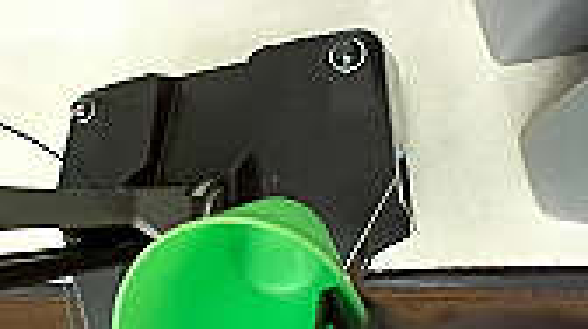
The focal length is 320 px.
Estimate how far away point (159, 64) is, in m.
0.959
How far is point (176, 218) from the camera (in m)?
0.372
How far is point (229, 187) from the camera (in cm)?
44.7
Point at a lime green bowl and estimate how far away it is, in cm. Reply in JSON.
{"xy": [232, 274], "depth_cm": 17.8}
